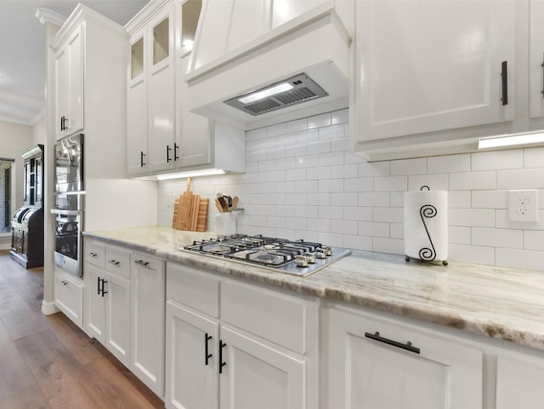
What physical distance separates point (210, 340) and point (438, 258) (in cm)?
105

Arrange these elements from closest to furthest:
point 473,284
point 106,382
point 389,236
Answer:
1. point 473,284
2. point 389,236
3. point 106,382

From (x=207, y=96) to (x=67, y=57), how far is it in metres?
2.06

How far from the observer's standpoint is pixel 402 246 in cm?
130

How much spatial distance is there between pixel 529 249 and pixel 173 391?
5.72 feet

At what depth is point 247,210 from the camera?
1.89m

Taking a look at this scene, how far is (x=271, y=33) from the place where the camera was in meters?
1.12

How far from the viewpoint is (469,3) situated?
2.89 feet

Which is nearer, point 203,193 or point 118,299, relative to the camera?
point 118,299

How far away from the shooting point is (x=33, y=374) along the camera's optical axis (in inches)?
67.0

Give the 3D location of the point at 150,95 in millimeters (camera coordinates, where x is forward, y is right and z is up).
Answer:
(2111, -1007, 899)

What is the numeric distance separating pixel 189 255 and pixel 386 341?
899 millimetres

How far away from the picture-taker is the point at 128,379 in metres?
1.68

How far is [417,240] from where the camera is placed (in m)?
1.14

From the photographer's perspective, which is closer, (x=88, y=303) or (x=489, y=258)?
(x=489, y=258)

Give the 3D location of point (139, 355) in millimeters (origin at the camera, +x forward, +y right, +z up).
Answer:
(1568, -819, -927)

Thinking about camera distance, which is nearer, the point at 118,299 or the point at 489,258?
the point at 489,258

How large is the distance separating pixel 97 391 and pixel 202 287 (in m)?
1.15

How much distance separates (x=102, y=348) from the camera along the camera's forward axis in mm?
2005

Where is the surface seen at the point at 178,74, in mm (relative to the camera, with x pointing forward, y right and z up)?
(1880, -692, 953)

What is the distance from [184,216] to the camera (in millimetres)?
2221

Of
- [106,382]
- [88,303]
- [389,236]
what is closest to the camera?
[389,236]

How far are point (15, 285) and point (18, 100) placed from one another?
348cm
